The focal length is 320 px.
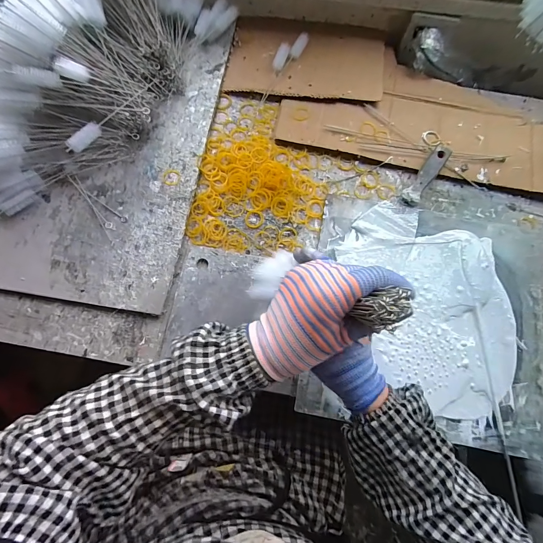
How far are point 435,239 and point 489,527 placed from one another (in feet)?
1.181

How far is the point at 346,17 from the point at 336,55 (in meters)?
0.073

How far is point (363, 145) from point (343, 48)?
0.649ft

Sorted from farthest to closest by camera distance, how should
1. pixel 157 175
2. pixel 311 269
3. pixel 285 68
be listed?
pixel 285 68 → pixel 157 175 → pixel 311 269

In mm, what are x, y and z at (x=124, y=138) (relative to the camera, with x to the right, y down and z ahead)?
(-238, -215, 511)

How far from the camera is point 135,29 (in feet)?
1.620

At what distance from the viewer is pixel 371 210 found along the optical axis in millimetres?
511

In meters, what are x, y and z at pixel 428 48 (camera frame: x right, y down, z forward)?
(0.268, -0.382, 0.540)

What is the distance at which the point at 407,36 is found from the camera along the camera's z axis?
0.563 meters

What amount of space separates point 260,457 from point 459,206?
508mm

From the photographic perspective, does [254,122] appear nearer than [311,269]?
No

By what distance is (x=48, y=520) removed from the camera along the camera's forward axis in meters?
0.221

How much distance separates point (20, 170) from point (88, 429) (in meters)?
0.420

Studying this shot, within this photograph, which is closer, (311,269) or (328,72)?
(311,269)

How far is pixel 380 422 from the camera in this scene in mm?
310

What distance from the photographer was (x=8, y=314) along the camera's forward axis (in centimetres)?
46.2

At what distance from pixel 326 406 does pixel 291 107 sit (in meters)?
0.491

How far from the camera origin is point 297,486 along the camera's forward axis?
45.1 centimetres

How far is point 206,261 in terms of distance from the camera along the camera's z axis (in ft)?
1.604

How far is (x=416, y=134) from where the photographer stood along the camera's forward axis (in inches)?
21.36

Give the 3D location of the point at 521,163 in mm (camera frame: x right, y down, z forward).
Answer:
(413, -178, 522)

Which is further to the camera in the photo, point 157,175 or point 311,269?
point 157,175

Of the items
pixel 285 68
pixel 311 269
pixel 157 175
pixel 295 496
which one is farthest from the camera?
pixel 285 68
